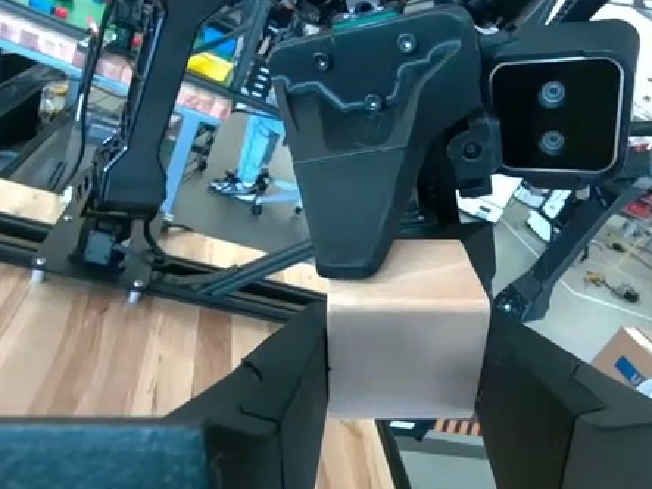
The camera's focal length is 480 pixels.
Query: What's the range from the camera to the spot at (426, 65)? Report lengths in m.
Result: 0.130 m
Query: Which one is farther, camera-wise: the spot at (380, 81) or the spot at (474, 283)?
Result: The spot at (380, 81)
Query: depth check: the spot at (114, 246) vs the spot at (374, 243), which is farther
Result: The spot at (114, 246)
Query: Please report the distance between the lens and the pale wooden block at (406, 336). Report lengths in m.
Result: 0.092 m
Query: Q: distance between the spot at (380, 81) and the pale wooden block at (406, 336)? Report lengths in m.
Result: 0.076 m
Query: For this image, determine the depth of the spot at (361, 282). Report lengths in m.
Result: 0.100 m
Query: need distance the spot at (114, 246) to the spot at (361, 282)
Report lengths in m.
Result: 0.543 m
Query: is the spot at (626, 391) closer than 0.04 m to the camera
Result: No
